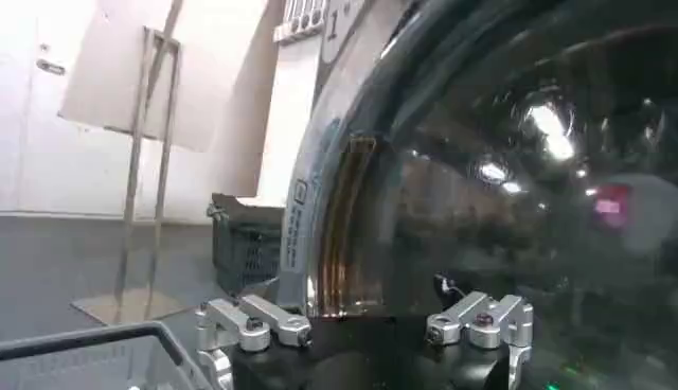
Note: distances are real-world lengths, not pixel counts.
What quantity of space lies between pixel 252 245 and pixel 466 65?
1365 mm

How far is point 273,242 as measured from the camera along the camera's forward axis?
155.0 cm

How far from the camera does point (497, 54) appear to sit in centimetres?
25.1

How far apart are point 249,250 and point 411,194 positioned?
4.308 feet

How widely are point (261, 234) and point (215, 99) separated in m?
0.632

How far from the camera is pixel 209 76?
1463 mm

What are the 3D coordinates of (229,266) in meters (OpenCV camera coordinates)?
(-0.496, 0.293, 1.525)

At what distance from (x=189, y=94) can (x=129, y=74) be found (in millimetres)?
236

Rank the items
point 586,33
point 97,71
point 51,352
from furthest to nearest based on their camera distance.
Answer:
point 97,71 > point 51,352 > point 586,33

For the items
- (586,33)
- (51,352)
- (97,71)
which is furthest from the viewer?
(97,71)

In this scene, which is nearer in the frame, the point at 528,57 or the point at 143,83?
the point at 528,57

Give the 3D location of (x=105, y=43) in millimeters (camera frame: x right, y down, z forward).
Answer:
(-786, -519, 1136)

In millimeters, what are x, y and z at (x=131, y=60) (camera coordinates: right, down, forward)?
(-744, -493, 1212)

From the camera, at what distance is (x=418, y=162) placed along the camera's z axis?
0.896 ft

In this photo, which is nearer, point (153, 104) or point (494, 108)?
point (494, 108)

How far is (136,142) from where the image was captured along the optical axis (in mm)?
1257

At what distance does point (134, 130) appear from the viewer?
1286 millimetres

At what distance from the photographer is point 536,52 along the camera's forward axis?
243mm

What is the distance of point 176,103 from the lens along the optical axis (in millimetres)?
1390

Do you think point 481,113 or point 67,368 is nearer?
point 481,113

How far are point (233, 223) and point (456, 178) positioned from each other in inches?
51.08

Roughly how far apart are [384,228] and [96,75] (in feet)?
4.211

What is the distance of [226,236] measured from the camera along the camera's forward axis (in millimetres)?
1502
